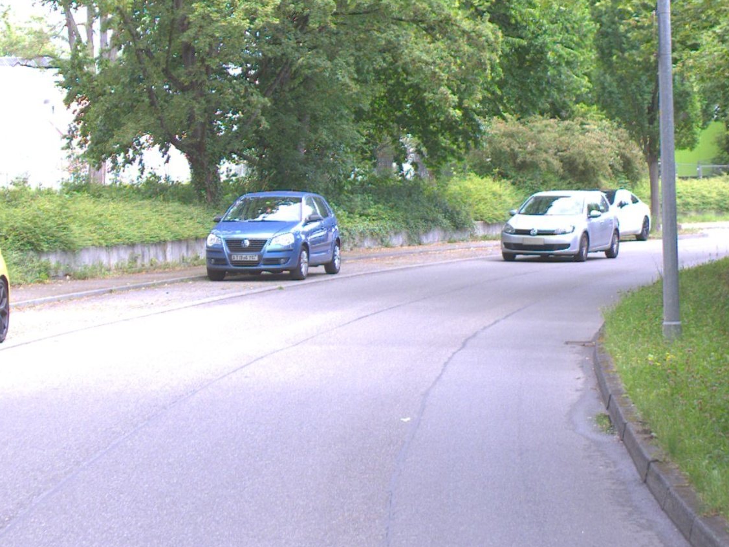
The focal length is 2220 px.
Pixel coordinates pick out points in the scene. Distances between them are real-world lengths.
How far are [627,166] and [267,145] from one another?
73.2 feet

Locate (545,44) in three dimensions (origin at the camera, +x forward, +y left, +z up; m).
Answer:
(54.60, -4.44, 5.58)

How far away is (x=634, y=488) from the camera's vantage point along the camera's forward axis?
39.1 ft

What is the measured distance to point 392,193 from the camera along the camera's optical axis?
53.1 metres

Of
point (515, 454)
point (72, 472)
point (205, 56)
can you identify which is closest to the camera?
point (72, 472)

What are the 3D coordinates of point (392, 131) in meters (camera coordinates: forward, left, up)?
(58.23, -0.73, 3.71)

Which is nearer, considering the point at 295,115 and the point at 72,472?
the point at 72,472

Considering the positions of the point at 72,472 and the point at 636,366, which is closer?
the point at 72,472

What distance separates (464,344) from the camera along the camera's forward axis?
23101 mm

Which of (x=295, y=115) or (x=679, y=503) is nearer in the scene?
(x=679, y=503)

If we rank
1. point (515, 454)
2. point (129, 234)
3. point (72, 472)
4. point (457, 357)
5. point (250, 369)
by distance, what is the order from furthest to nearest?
point (129, 234) > point (457, 357) > point (250, 369) > point (515, 454) > point (72, 472)

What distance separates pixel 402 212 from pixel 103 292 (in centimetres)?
2251

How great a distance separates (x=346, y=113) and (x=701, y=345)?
97.2 feet

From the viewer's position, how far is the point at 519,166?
6501 cm

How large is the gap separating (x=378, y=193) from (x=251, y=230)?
16.2 metres

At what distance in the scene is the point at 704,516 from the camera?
33.3ft

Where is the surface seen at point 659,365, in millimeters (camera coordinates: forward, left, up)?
(17382, -2294, -711)

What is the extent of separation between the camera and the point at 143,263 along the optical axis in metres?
37.8

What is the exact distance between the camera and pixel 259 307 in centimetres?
2929

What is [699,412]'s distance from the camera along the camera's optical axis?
43.3ft

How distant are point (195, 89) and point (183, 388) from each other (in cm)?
3716

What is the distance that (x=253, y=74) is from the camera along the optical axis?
1922 inches

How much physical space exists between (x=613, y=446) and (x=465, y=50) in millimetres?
30955
